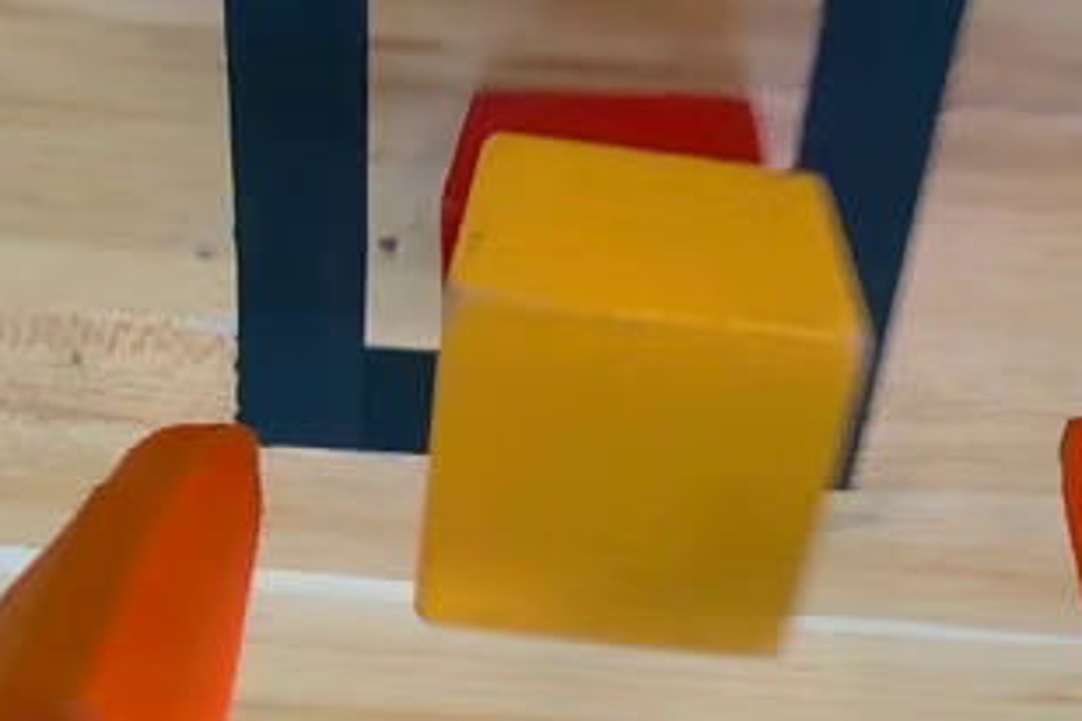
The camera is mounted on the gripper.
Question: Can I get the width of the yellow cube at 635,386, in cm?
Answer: Probably around 3.8cm.

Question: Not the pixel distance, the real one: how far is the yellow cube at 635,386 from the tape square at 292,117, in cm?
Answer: About 9.4cm, straight-line.

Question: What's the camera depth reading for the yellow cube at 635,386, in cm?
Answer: Depth: 12.6cm.

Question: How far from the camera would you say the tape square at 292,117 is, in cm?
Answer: That's 19.7cm.

